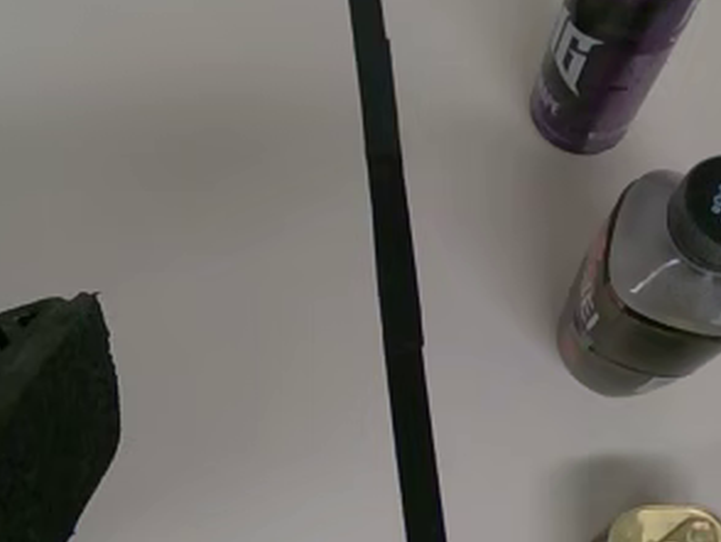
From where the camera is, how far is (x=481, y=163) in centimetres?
51.4

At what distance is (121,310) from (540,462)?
213mm

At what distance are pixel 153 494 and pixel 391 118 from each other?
22.3 centimetres

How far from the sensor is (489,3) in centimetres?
55.1

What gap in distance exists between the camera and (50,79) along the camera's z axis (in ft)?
1.73

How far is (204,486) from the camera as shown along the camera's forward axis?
452 mm

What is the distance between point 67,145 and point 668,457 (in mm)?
339

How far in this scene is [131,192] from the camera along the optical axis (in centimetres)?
50.4

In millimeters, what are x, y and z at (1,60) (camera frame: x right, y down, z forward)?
(-184, -110, 530)

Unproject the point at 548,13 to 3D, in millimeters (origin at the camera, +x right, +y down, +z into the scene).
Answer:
(109, -150, 550)

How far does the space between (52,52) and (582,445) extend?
34.1 cm

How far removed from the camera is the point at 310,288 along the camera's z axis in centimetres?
48.7

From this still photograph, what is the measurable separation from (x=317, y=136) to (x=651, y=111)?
0.19m

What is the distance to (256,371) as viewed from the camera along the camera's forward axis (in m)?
0.47

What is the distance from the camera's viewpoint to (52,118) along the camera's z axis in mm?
518

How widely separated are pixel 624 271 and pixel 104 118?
29.0cm

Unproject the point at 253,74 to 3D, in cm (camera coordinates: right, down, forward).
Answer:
(-5.6, -10.5, 53.0)

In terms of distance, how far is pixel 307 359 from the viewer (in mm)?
474
